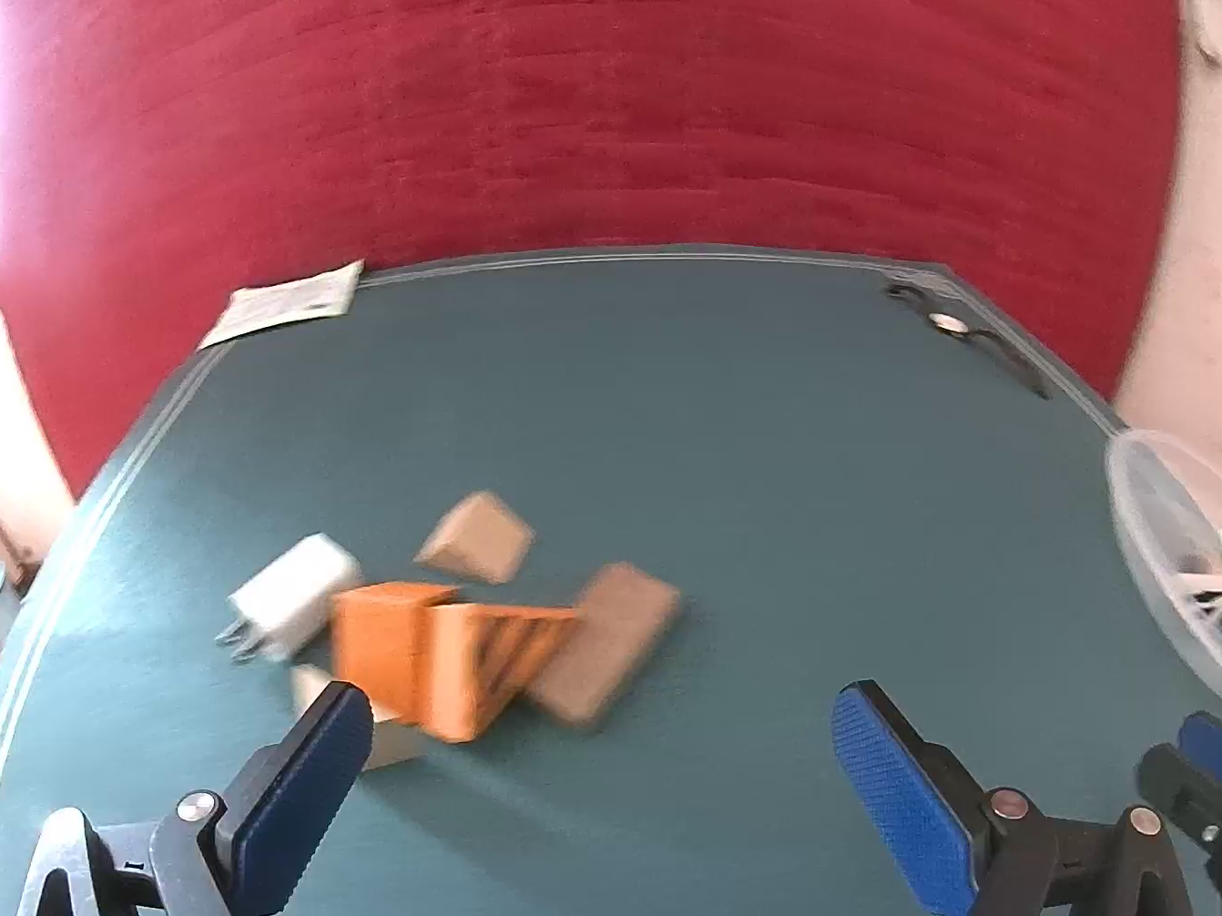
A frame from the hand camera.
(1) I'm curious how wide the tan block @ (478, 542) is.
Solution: Around 3.7 cm.
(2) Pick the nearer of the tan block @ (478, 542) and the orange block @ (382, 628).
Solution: The orange block.
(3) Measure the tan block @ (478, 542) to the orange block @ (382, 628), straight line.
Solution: Around 6.0 cm.
